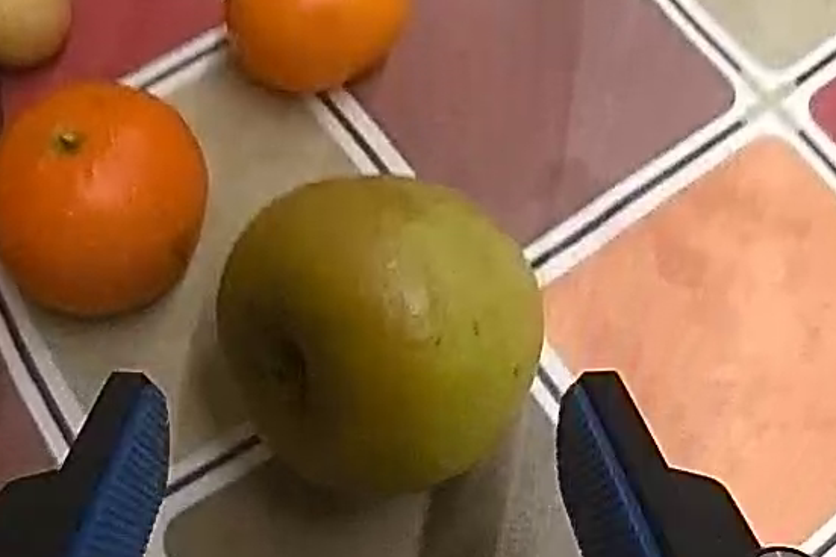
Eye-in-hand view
If the arms must not cross, with one working from the image's left and the other from its right, which object goes to the left arm, the large green fruit at 377,314 or the big orange at 91,197?
=> The big orange
To centre the big orange at 91,197, which direction would be counterproductive to pan, right or left?
=> Right
If you index the photo as a matrix with rows counted from the top, does the large green fruit at 377,314 sit in a later row than the big orange at 91,197?
=> Yes
